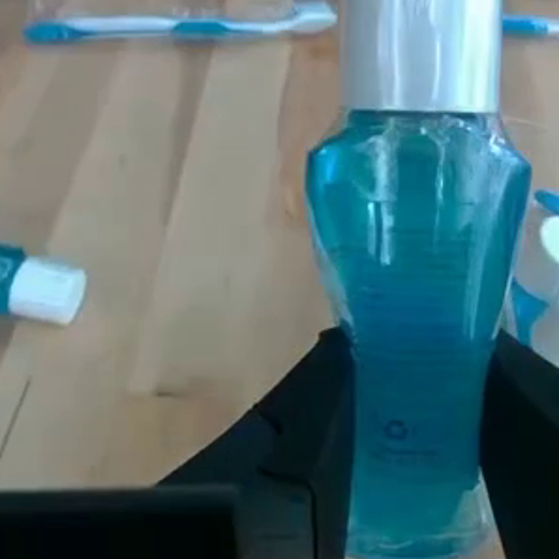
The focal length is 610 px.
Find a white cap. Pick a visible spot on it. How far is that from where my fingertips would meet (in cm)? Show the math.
Where the fingertips would meet: pixel (424, 361), depth ~ 10.9 cm
White cap: pixel (423, 34), depth ~ 7.6 cm
Ahead = object depth - fingertip depth = 7.6 - 10.9 = -3.3 cm
Right of the fingertips ~ -0.3 cm
Down from the fingertips ~ -4.6 cm
Distance = sqrt(ahead**2 + right**2 + down**2) = sqrt((-3.3)**2 + (-0.3)**2 + (-4.6)**2) = 5.7 cm
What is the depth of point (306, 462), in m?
0.062
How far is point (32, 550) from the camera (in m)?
0.036
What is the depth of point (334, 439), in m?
0.074
